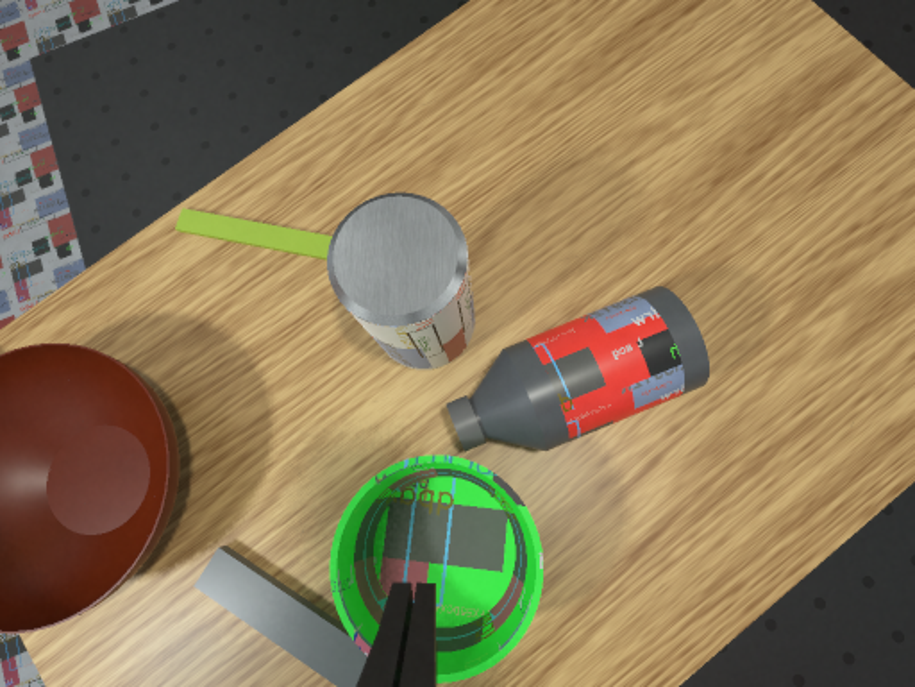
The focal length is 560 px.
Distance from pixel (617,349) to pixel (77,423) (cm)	34.5
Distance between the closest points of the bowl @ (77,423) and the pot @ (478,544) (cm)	9.6
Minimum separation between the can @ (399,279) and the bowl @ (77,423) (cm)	12.3
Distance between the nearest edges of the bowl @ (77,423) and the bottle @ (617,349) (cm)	15.5
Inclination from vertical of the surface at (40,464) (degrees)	58
